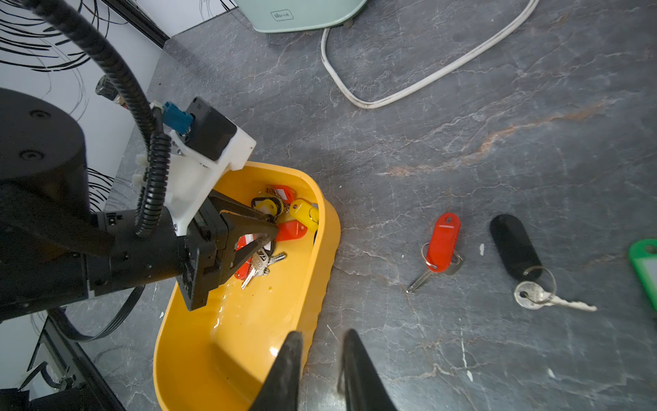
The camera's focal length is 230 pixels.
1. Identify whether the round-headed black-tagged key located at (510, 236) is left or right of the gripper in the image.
right
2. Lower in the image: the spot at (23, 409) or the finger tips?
the spot at (23, 409)
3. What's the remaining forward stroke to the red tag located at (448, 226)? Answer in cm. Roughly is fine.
10cm
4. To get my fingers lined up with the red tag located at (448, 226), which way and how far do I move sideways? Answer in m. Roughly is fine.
right: 0.11m
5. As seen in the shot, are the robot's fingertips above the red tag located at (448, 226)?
no
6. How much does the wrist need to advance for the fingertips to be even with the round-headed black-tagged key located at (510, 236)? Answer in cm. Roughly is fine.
9cm
